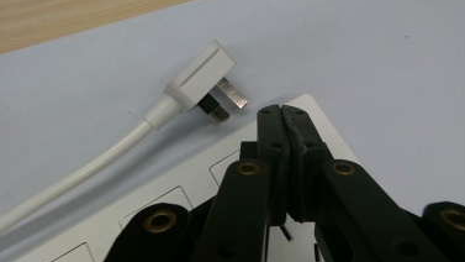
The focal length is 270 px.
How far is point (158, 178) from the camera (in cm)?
12.1
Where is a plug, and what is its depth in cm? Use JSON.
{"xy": [202, 77], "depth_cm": 12.9}
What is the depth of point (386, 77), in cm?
17.3
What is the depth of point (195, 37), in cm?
17.4
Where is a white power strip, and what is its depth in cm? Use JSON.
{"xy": [73, 253], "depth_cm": 10.9}
